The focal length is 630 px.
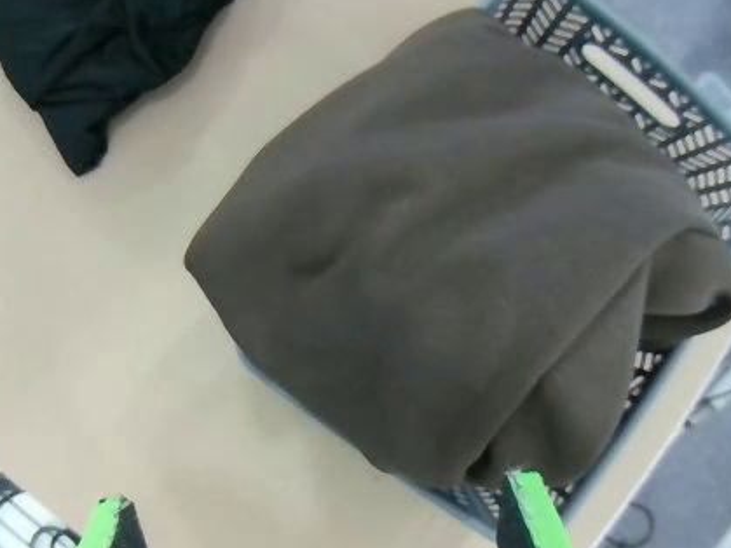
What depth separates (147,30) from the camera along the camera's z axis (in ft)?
1.33

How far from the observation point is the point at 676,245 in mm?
245

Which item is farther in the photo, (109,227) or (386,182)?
(109,227)

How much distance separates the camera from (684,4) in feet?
4.75

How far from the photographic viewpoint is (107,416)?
0.45 m

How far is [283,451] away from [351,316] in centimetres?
22.9

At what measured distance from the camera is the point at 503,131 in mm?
262

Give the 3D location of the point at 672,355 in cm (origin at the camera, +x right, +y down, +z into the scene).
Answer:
(18.7, 4.6, 35.4)

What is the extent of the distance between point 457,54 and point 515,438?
186 millimetres

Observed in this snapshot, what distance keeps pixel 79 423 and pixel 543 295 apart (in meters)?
0.37

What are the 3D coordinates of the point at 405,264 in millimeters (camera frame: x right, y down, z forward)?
(16, -4, 252)

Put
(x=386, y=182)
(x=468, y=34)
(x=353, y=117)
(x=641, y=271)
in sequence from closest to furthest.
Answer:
(x=641, y=271) < (x=386, y=182) < (x=353, y=117) < (x=468, y=34)

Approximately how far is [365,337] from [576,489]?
0.591 ft

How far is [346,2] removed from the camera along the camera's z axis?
1.561 ft

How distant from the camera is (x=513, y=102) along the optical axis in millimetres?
283

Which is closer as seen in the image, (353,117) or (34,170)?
(353,117)

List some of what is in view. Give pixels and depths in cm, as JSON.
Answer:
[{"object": "dark brown garment", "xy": [473, 255], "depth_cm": 24.3}]

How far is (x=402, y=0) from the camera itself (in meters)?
0.48
